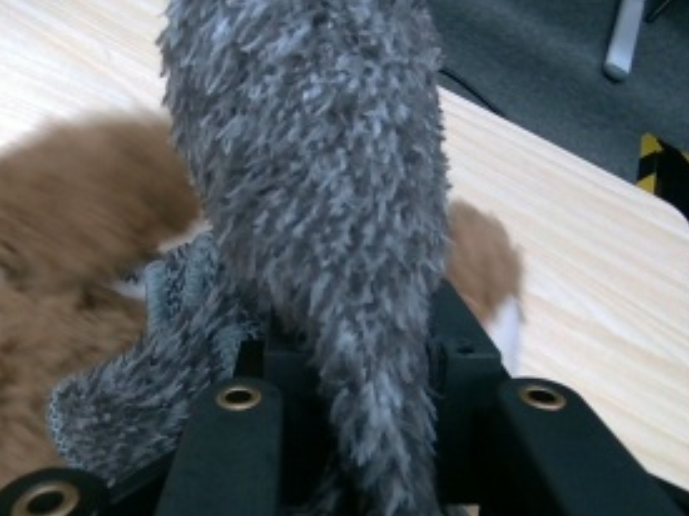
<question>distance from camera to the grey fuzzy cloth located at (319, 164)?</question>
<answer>79 millimetres.</answer>
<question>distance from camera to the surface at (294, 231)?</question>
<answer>78 millimetres.</answer>
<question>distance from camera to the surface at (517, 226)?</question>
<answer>342 millimetres.</answer>
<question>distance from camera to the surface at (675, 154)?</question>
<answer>1467 millimetres.</answer>
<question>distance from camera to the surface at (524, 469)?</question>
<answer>63 millimetres.</answer>
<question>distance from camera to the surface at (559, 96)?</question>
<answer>1466 millimetres.</answer>
